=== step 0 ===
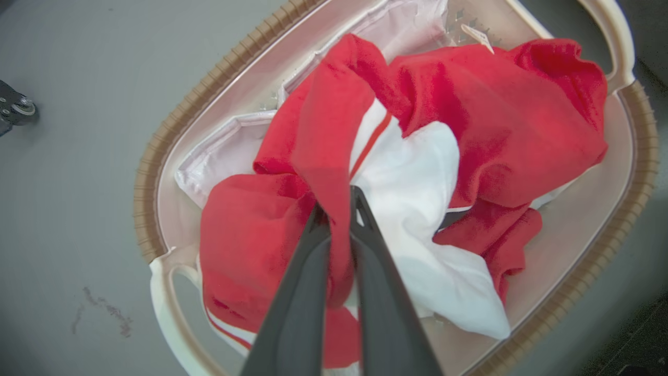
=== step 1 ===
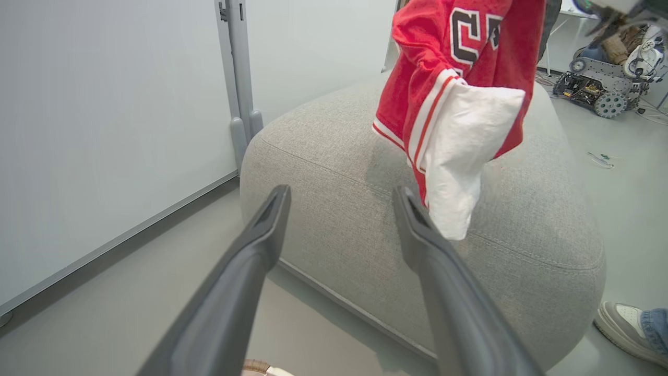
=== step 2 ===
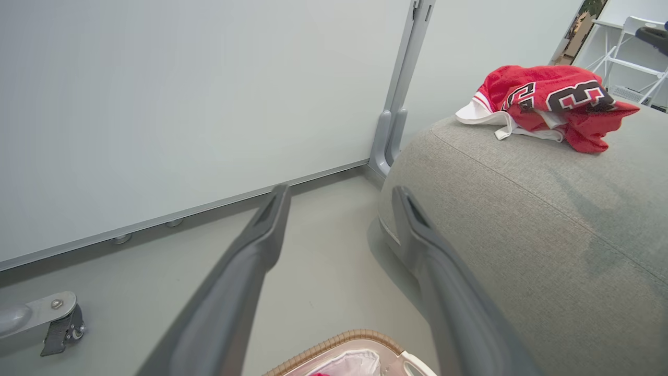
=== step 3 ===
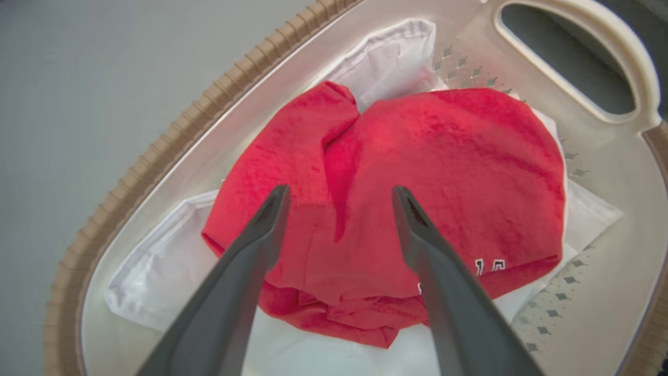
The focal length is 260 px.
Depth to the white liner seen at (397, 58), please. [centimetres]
17.6
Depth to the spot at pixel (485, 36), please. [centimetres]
15.7
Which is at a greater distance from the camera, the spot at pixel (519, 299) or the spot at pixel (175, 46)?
spot at pixel (175, 46)
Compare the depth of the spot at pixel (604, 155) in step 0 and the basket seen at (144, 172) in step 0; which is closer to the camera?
basket seen at (144, 172) in step 0
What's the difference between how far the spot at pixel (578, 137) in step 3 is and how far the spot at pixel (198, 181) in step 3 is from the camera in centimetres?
2.3
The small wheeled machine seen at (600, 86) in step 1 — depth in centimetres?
175.9
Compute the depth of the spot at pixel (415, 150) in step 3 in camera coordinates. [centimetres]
14.3
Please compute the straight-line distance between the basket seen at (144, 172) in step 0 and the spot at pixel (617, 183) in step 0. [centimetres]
29.7
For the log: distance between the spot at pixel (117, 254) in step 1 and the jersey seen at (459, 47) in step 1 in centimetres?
77.3
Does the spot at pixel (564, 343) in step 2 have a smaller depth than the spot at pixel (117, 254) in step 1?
yes
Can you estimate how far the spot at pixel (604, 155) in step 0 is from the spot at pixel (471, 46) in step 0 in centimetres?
12.3
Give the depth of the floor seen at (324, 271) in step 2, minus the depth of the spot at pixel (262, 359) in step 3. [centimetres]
38.7
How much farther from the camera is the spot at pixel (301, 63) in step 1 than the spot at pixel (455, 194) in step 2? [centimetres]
44.8
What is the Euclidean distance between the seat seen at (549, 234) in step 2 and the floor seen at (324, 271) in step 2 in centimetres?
40.6
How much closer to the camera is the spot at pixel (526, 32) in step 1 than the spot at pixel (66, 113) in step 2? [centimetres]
13.5
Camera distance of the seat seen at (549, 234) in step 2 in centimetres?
29.9
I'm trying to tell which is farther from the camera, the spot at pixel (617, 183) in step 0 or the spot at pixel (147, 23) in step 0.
spot at pixel (147, 23) in step 0
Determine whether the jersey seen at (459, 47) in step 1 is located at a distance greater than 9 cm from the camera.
yes
